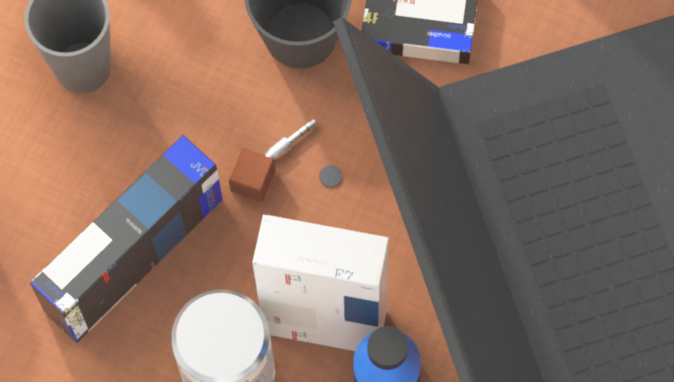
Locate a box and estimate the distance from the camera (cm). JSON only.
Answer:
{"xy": [320, 282], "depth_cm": 155.7}

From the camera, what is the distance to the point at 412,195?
155.5 centimetres

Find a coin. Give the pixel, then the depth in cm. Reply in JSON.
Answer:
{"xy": [331, 176], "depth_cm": 176.3}

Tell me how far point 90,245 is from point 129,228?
33 millimetres

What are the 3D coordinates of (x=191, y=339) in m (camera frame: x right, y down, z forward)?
(-0.109, 0.111, 1.605)

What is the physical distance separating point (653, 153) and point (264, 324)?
1.219 feet

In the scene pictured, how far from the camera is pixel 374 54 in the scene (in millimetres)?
1629

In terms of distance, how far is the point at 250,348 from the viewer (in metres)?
1.602

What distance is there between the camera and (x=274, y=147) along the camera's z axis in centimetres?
176.2

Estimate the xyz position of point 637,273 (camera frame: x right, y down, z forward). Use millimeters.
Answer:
(242, 66, 1720)

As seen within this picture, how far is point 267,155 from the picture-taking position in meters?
1.761

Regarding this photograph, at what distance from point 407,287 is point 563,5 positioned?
285mm

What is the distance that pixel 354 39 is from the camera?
5.220ft

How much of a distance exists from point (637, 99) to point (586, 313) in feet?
0.628

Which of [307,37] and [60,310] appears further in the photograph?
[307,37]

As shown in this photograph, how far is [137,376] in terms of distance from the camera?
1710mm

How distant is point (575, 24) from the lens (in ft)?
5.936
